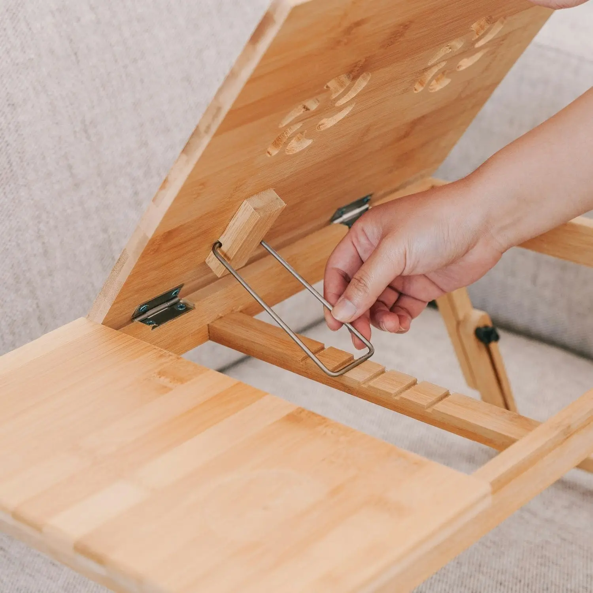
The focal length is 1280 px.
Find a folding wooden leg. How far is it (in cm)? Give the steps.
Position in the image: (475, 348)
Opposite edges: (449, 293), (507, 409)
Size in the image = √((507 − 449)² + (409 − 293)²) = 130 px
True size ≈ 10.9 cm
Distance = focal length × true size ÷ size in the image = 1280 × 10.9 ÷ 130 = 107.3 cm
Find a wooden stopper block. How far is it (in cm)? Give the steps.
Position in the image: (246, 230)
Opposite edges: (214, 273), (275, 192)
Size in the image = √((275 − 214)² + (273 − 192)²) = 101 px
True size ≈ 5.8 cm
Distance = focal length × true size ÷ size in the image = 1280 × 5.8 ÷ 101 = 73.5 cm
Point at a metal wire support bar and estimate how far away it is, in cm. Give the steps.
Position in the image: (282, 322)
Opposite edges: (217, 240), (358, 364)
Size in the image = √((358 − 217)² + (364 − 240)²) = 188 px
True size ≈ 10.9 cm
Distance = focal length × true size ÷ size in the image = 1280 × 10.9 ÷ 188 = 74.2 cm
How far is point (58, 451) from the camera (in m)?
0.624
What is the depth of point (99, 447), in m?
0.626
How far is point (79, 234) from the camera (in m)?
0.919
